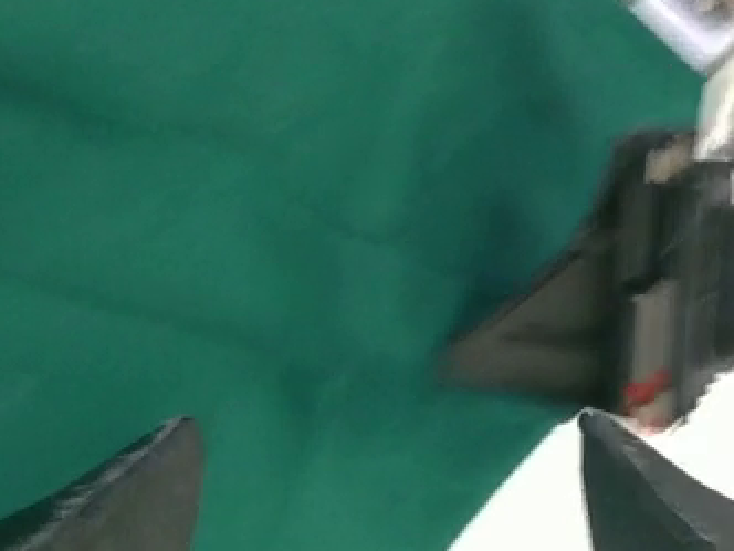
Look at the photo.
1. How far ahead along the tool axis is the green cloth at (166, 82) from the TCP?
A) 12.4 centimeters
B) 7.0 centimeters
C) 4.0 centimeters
A
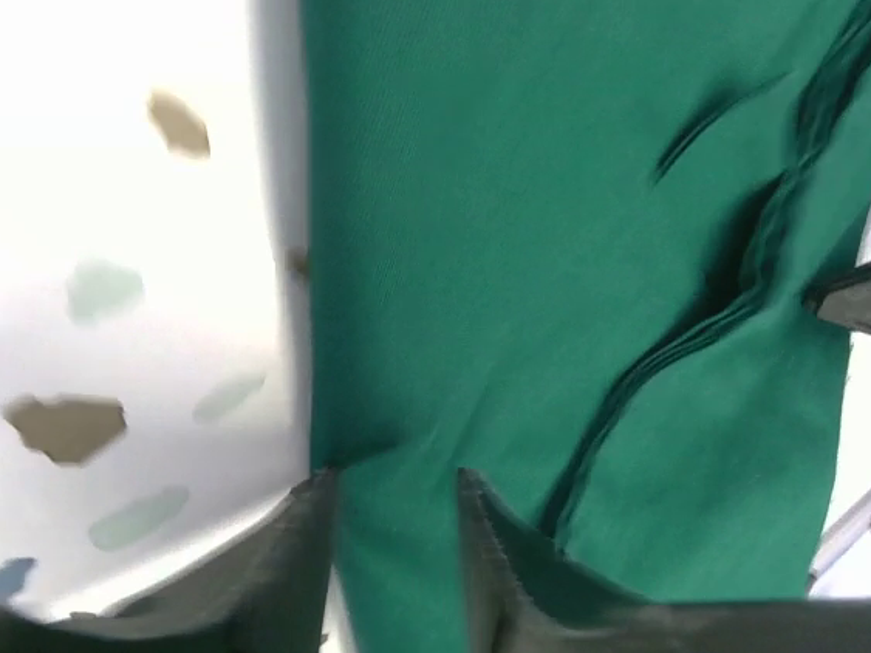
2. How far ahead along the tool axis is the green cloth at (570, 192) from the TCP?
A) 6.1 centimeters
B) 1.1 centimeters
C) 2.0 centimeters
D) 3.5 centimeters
A
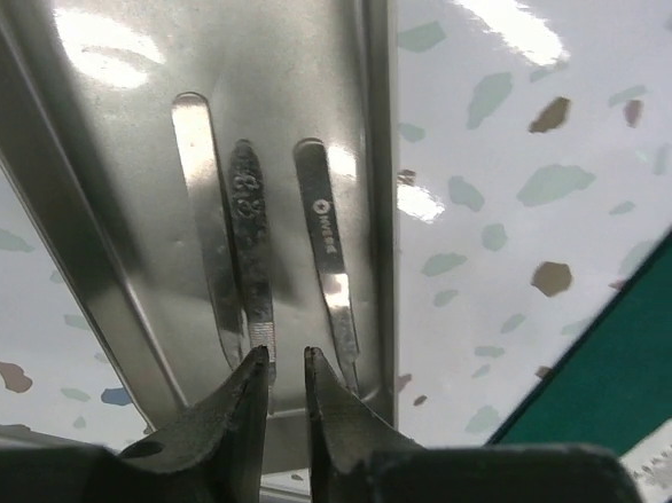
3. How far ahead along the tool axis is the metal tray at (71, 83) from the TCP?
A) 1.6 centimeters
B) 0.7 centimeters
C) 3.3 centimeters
C
